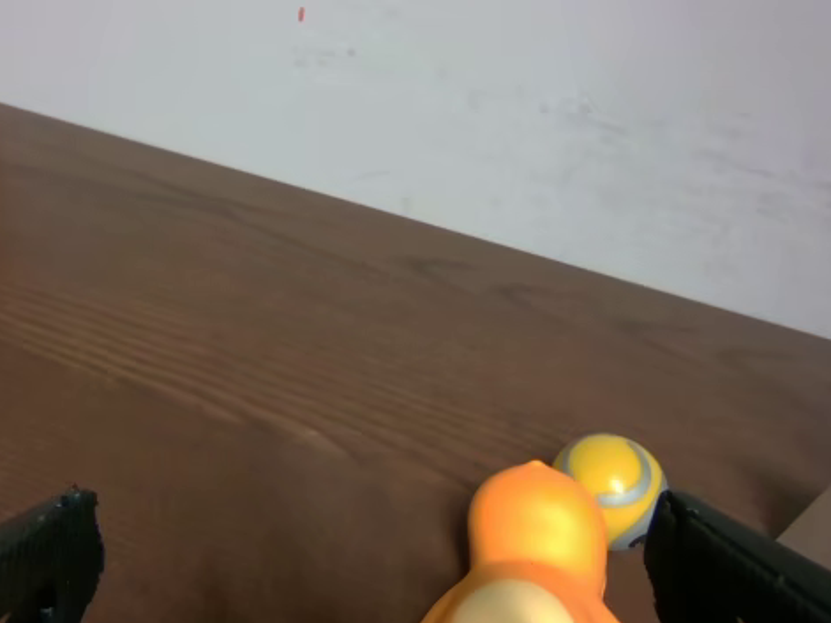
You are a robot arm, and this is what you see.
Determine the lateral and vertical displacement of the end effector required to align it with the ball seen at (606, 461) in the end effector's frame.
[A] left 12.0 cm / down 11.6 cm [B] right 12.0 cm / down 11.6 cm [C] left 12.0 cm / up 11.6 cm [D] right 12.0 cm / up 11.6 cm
B
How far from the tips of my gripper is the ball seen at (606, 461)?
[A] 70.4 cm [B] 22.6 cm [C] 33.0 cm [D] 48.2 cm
B
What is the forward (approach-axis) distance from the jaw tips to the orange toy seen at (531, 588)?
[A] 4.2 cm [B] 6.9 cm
B
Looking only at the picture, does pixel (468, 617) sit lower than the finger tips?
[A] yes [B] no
A
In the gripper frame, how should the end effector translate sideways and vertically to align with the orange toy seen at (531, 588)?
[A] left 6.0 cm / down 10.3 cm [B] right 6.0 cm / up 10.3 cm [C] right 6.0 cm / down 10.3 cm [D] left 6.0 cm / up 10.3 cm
C
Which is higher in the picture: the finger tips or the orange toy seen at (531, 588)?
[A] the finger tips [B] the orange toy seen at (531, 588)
A
